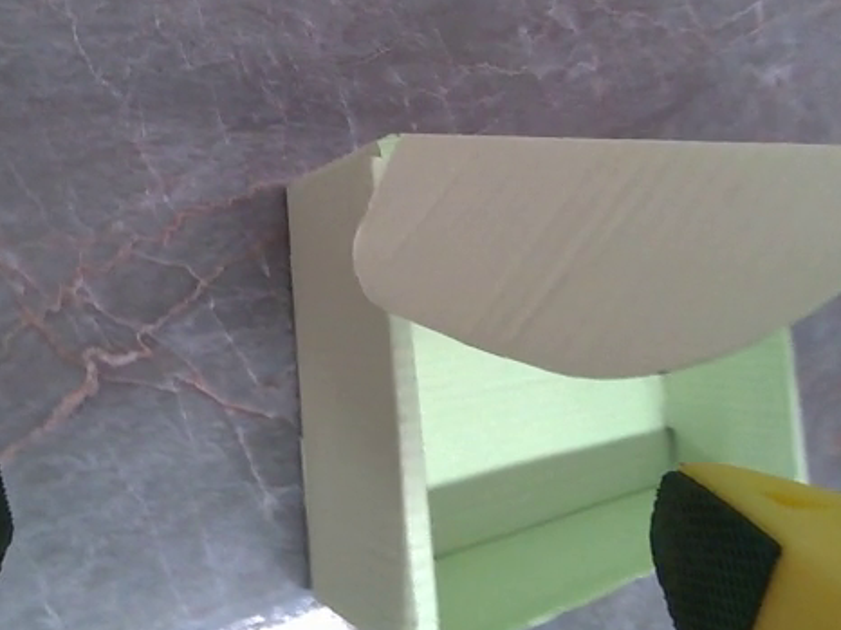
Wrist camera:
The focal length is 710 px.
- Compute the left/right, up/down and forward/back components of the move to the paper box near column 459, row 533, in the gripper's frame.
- right 0.035 meters, down 0.086 meters and forward 0.070 meters
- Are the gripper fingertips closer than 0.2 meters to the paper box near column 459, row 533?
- yep
